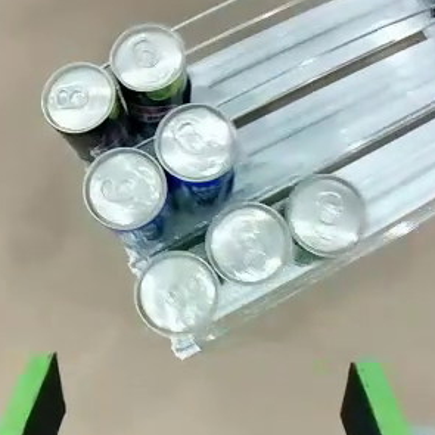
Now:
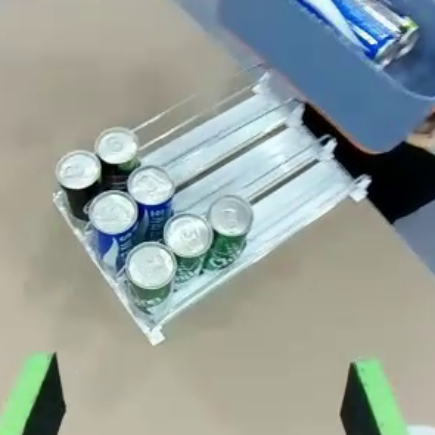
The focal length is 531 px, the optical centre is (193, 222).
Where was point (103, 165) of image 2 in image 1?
[124, 91]
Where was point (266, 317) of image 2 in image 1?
[350, 334]
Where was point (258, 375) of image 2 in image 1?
[323, 415]
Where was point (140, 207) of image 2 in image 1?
[173, 181]
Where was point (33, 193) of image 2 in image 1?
[33, 104]
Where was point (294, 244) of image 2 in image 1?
[409, 226]
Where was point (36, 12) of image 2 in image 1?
out of view
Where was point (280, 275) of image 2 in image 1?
[383, 272]
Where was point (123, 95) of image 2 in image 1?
out of view
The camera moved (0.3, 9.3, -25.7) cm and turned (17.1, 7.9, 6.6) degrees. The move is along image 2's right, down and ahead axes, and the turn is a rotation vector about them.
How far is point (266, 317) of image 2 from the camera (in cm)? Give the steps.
In image 1: (350, 334)
Lens distortion: too large to triangulate
Estimated depth ≈ 67.4 cm
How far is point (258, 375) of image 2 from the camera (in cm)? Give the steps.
In image 1: (323, 415)
Lens distortion: too large to triangulate
Estimated depth ≈ 64.2 cm
